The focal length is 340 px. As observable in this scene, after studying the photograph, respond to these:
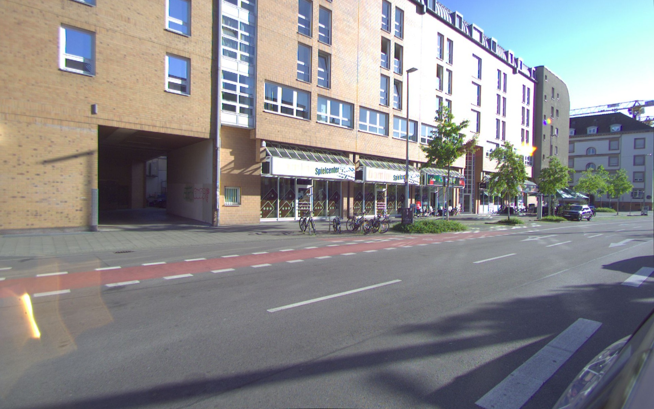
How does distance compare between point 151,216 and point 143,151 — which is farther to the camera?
point 143,151

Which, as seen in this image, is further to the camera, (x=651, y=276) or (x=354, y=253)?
(x=354, y=253)

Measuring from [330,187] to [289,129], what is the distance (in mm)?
5469

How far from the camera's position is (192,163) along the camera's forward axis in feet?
64.5

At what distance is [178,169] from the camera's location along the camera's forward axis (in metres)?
21.7

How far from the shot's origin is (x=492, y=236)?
1596 cm

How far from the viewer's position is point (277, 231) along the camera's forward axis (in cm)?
1624

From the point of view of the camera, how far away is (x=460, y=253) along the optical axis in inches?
396

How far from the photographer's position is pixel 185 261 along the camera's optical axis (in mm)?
8530

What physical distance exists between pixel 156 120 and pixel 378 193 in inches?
664

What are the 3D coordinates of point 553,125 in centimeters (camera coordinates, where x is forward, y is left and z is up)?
(4925, -3358, 1046)

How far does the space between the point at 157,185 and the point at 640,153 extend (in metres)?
85.5

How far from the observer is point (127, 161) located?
29.1 metres

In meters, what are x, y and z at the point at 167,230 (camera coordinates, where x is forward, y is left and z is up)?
(14.74, 6.76, -1.27)

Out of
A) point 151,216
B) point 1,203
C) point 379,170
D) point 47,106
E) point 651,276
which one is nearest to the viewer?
point 651,276

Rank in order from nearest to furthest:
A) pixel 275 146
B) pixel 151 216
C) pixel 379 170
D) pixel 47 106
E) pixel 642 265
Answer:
pixel 642 265, pixel 47 106, pixel 151 216, pixel 275 146, pixel 379 170

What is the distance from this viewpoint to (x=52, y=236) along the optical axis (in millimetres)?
11996

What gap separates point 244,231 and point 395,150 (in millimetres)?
15479

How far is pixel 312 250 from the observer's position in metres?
10.6

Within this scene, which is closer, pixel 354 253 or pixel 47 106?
pixel 354 253

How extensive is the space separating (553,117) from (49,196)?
57.9 metres

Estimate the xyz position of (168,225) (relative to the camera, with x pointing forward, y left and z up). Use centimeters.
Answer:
(1612, 736, -114)

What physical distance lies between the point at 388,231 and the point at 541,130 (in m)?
41.4
